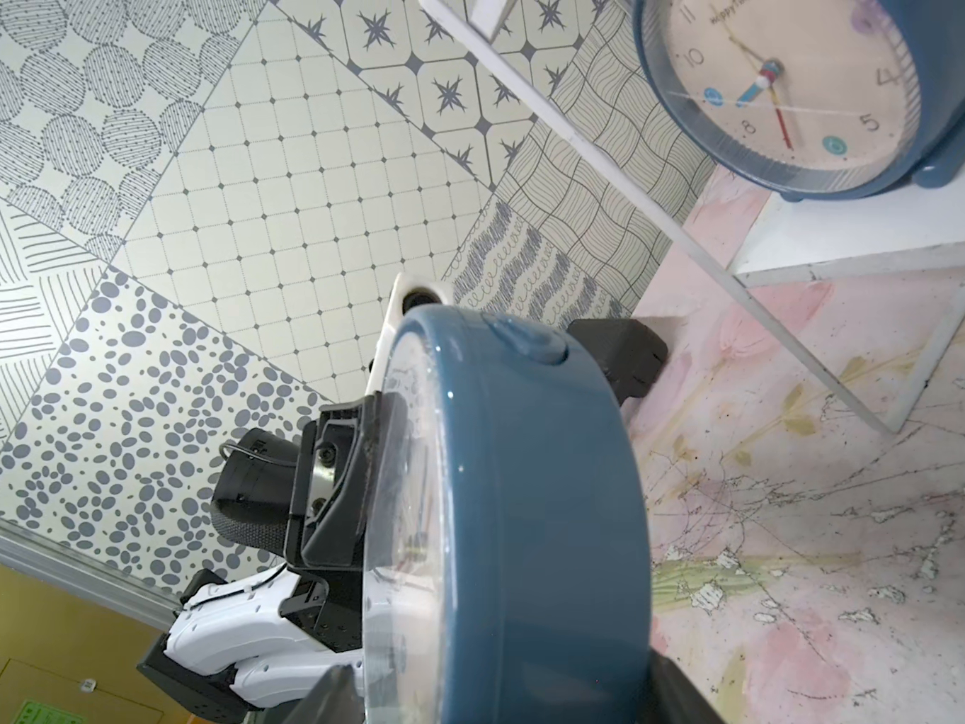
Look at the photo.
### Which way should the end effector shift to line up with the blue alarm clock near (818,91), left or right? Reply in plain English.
With the gripper as reference, the blue alarm clock near (818,91) sits to the right.

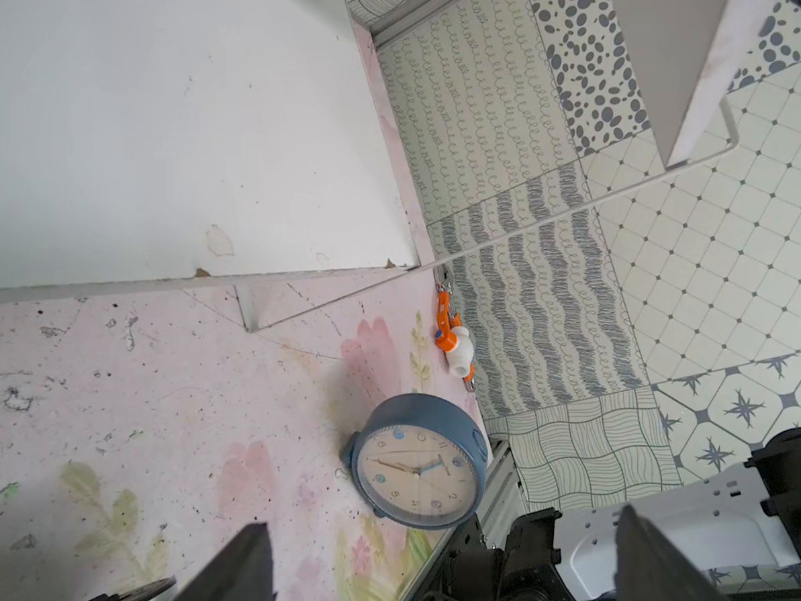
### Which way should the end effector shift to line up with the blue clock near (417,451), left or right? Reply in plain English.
With the gripper as reference, the blue clock near (417,451) sits to the left.

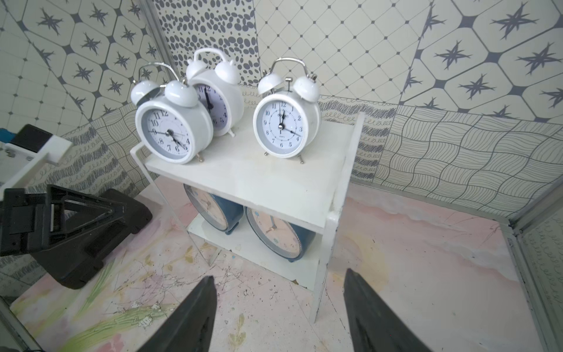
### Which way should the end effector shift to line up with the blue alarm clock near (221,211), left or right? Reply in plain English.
With the gripper as reference, the blue alarm clock near (221,211) sits to the left.

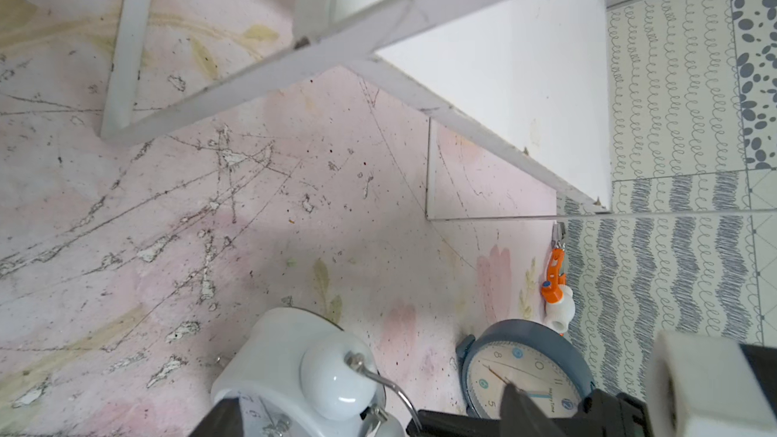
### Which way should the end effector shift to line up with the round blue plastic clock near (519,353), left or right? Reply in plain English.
With the gripper as reference, the round blue plastic clock near (519,353) sits to the right.

